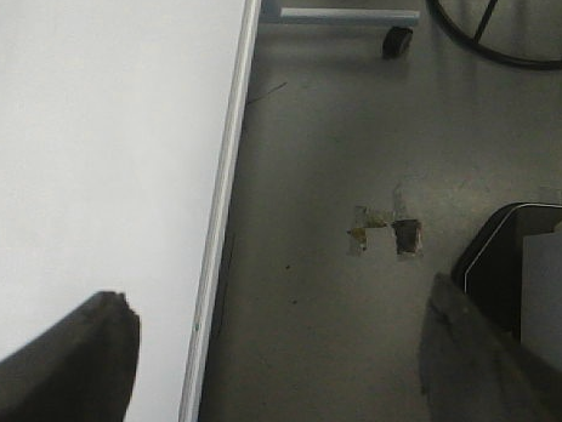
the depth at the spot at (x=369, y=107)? Roughly 115.3 cm.
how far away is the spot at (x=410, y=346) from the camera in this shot The depth is 103.4 cm.
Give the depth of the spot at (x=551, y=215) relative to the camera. It's 92.5 cm away.
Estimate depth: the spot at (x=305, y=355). Somewhere near 105.9 cm.
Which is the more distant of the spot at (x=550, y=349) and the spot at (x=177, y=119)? The spot at (x=550, y=349) sits farther back.
